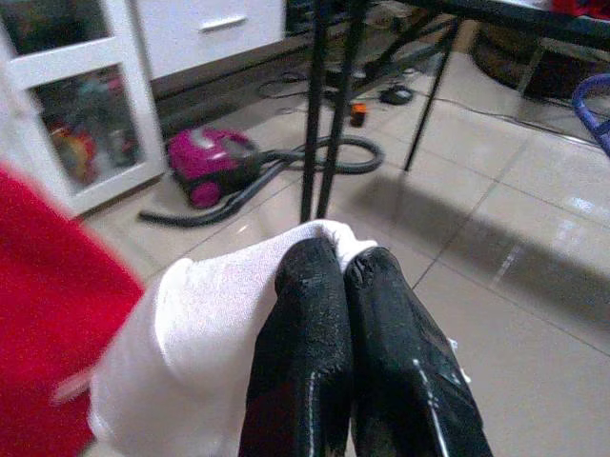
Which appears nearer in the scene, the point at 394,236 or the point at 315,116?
the point at 315,116

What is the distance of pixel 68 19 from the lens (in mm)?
858

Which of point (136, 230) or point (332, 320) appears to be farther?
point (136, 230)

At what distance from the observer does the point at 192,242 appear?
101.7 centimetres

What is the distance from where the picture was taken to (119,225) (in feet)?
3.408

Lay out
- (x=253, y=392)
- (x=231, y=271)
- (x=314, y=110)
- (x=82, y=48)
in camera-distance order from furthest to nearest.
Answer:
(x=82, y=48), (x=314, y=110), (x=231, y=271), (x=253, y=392)

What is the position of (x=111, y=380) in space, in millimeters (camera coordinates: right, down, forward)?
(-81, 63, 157)

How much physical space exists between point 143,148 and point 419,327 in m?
1.182

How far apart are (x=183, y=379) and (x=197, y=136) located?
1.028 m

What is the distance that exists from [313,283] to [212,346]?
0.056 m

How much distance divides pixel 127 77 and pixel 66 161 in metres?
0.276

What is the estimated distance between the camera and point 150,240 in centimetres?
100.9

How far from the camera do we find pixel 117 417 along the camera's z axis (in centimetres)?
16.1

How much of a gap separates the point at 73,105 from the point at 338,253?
1.102 meters

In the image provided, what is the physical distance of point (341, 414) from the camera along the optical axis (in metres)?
0.060

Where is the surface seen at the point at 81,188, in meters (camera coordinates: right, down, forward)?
(-0.642, -0.106, 1.084)

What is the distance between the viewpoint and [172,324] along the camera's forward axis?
4.75 inches

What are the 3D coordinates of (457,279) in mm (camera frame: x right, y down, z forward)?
(394, 144, 1041)

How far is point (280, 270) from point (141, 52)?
3.669 feet

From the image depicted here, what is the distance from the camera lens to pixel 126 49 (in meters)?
0.944

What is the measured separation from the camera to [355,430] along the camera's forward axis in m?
0.063

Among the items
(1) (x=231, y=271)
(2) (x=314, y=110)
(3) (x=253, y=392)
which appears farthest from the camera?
(2) (x=314, y=110)

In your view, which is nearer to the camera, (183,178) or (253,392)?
(253,392)
